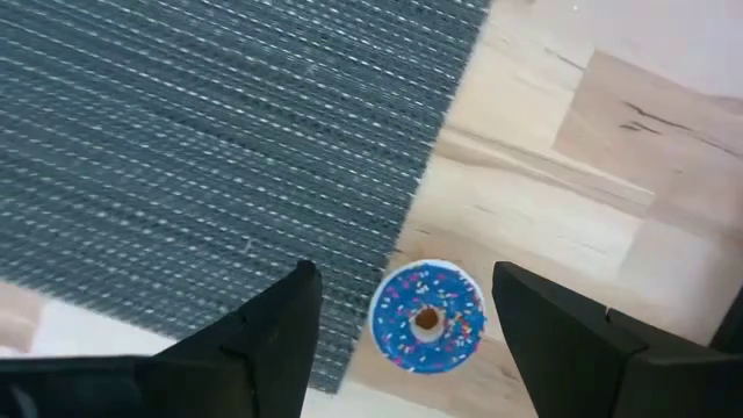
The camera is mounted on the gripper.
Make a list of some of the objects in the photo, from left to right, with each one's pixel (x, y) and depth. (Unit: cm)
- dark gray woven placemat: [163, 164], 16.2 cm
- blue toy donut: [426, 316], 15.9 cm

